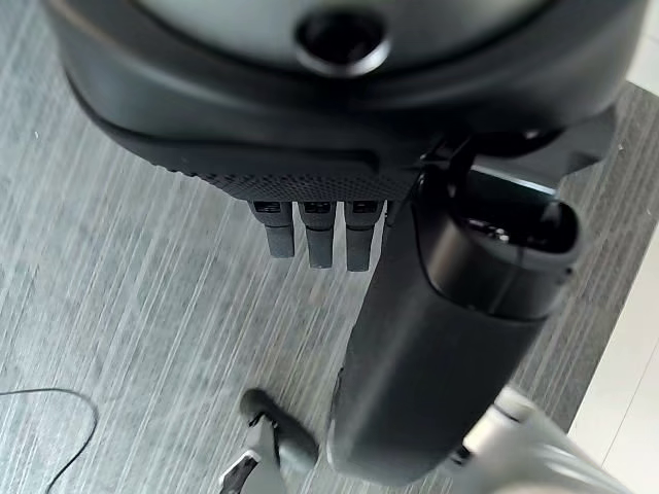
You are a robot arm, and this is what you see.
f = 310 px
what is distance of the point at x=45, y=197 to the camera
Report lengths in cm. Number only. 60.3
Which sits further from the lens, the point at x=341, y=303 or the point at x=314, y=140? point at x=341, y=303
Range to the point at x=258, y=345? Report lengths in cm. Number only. 63.1
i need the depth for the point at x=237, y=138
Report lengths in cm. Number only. 6.4
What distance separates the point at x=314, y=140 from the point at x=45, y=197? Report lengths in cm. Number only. 79.4
